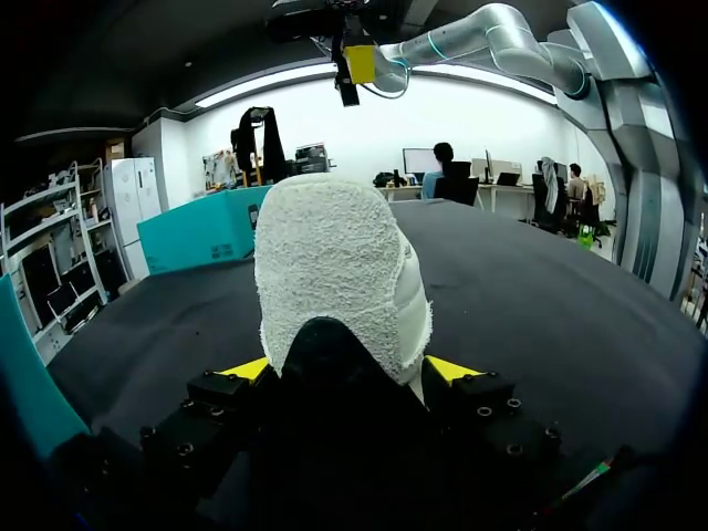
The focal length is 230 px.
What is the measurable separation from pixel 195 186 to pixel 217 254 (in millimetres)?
3607

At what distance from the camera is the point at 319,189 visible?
0.081m

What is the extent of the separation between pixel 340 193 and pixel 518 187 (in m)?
3.567

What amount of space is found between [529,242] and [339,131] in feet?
10.080

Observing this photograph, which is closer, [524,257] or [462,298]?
[462,298]

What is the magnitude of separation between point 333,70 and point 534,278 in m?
3.368

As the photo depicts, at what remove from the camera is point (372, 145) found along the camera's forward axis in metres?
2.816

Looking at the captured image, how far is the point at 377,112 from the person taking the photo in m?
2.646

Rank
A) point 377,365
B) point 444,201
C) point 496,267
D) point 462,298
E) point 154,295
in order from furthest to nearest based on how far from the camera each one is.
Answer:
point 444,201 > point 154,295 > point 496,267 > point 462,298 > point 377,365

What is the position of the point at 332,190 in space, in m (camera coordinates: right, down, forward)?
(-0.007, -0.029, 0.081)

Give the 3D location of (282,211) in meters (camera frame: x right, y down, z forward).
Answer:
(-0.025, -0.022, 0.081)

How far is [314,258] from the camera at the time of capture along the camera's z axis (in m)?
0.082

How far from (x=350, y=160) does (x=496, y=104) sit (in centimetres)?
261.9

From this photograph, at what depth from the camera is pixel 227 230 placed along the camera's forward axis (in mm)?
399

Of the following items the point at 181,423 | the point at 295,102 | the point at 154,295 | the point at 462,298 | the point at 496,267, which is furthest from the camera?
the point at 295,102

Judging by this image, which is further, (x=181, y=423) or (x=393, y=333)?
(x=393, y=333)

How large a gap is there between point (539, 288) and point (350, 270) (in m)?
0.233

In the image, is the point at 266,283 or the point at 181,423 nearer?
the point at 181,423

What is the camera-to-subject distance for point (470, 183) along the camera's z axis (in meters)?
1.906

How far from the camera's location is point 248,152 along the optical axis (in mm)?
2016

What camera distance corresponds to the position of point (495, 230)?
1.367 ft

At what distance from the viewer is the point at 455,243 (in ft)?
1.182

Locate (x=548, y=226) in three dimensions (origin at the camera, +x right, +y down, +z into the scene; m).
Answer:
(2.225, -0.512, 1.921)
